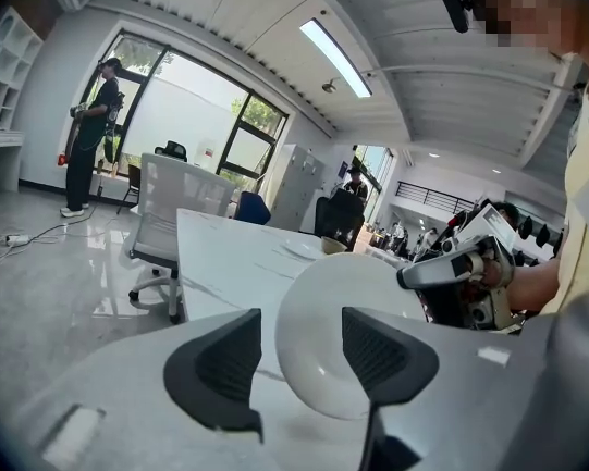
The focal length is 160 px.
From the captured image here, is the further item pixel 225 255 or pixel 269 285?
pixel 225 255

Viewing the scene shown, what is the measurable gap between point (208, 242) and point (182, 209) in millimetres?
231

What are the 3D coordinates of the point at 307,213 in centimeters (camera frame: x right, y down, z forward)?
(29.0, -48.7, 361.9)

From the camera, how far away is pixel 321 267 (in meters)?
0.16

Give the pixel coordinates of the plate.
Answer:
[324, 325]

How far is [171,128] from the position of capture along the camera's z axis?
1.97 m

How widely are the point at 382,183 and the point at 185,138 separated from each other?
17.434ft

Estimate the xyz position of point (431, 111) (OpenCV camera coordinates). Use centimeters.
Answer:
(199.1, -180.7, 157.9)

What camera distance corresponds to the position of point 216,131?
2.43 meters

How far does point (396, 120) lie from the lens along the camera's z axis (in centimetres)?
225.0

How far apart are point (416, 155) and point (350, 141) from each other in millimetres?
2765

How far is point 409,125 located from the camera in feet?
6.85

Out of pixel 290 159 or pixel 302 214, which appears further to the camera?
pixel 302 214

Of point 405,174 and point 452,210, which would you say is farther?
point 405,174

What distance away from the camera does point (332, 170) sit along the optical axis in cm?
413.9

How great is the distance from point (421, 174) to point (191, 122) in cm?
640.0

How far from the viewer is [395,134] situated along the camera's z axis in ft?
8.33

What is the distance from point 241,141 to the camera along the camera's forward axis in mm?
2805
